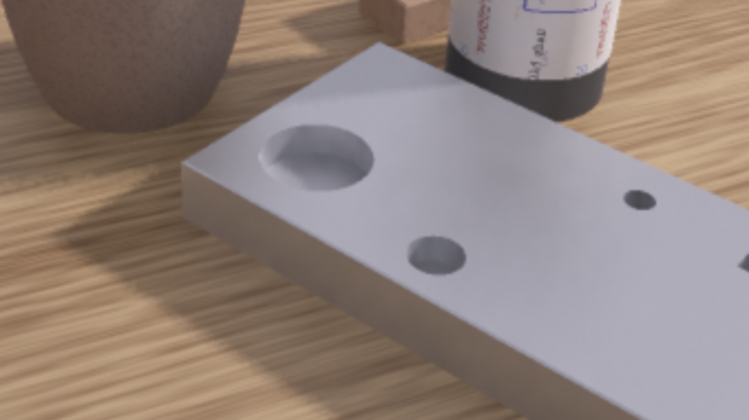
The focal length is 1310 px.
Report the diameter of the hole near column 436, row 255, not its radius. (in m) roughly 0.014m
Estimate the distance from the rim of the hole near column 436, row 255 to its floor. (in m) roughly 0.007m
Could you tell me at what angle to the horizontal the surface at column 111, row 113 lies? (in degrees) roughly 70°
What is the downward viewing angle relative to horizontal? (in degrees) roughly 38°
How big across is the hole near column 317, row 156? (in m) roughly 0.028m
